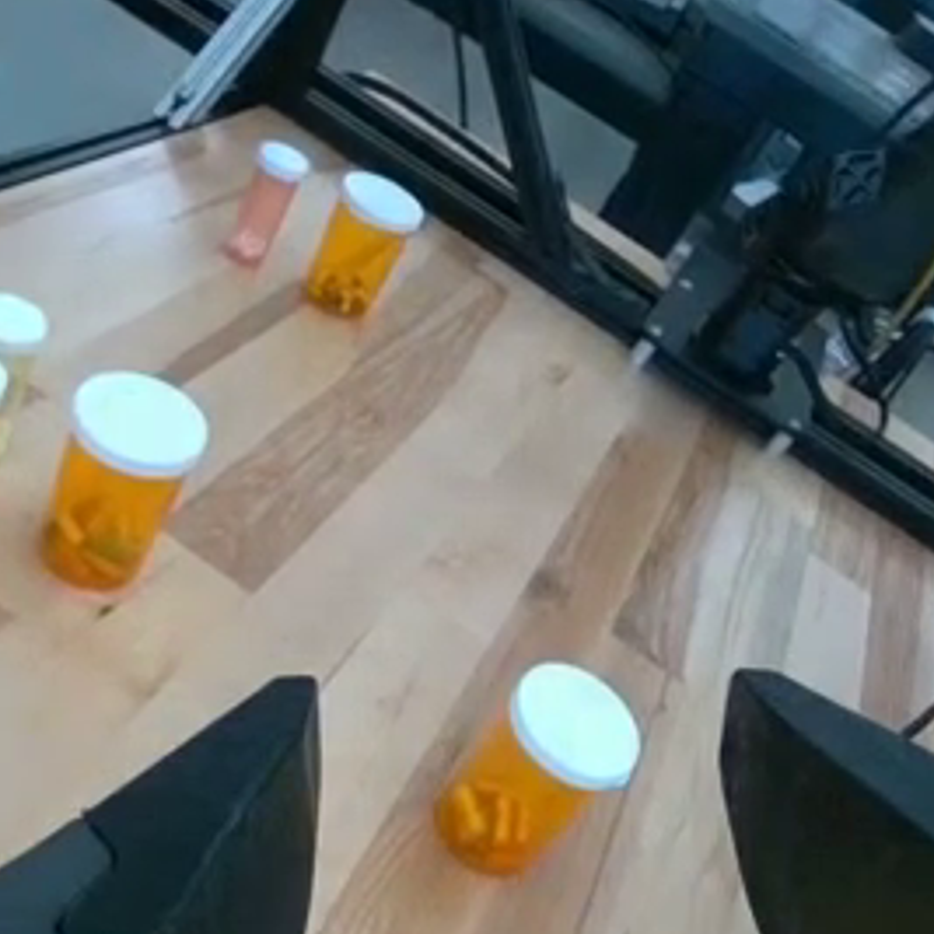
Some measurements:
Question: Please, the length of the small orange bottle at pixel (x=557, y=753)? (Unit: centimetres) Tell me briefly.
Answer: 7.6 cm.

Question: I'd like to know the width of the white cap at pixel (x=138, y=421). (Unit: centimetres) Answer in a sentence.
Answer: I'd put it at 4.4 cm.

Question: Is the small orange bottle at pixel (x=557, y=753) more than 8.3 cm wide, edge to edge? True or false?
Answer: False

Question: Based on this photo, what's the distance between the small orange bottle at pixel (x=557, y=753) and the white cap at pixel (x=138, y=421)? (Unit: centimetres) Tell me briefly.
Answer: 17.3 cm

